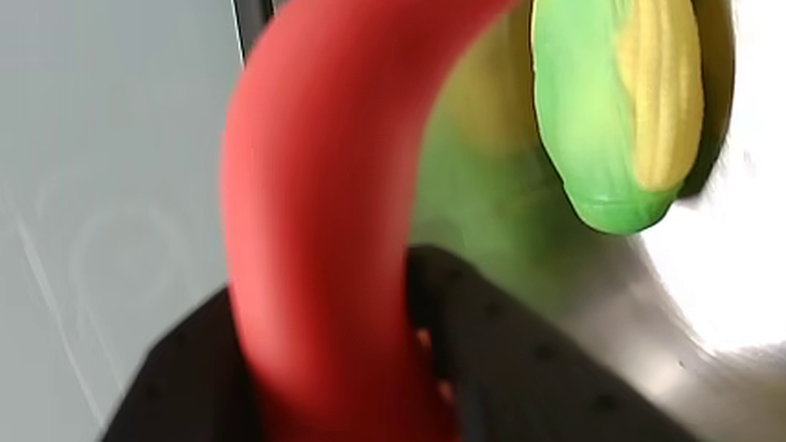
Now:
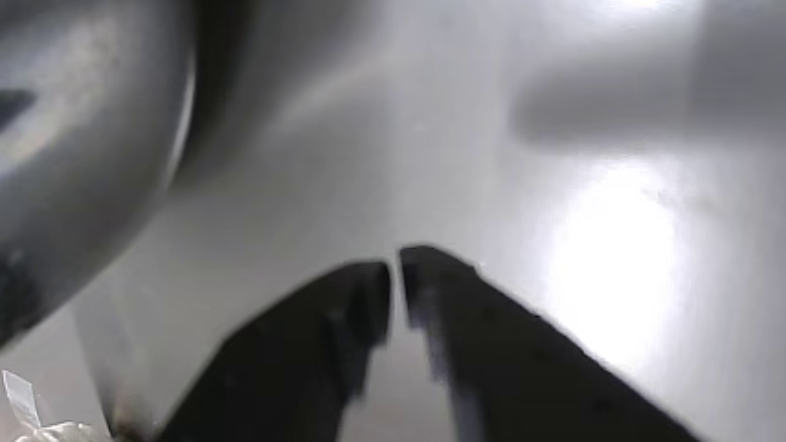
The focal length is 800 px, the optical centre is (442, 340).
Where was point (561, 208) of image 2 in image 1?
out of view
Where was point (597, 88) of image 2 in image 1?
out of view
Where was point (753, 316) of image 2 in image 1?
out of view
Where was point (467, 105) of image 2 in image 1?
out of view
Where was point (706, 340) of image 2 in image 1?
out of view
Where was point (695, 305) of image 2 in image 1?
out of view
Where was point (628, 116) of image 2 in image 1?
out of view
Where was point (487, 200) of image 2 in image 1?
out of view
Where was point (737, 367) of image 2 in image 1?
out of view
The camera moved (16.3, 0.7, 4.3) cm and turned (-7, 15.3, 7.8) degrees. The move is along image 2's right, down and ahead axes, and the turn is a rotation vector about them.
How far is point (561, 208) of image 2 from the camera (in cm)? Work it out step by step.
Match in image 1: out of view, so can't triangulate
Depth ≈ 14.2 cm
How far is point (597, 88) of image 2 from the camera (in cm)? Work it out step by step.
Match in image 1: out of view, so can't triangulate
Depth ≈ 12.3 cm
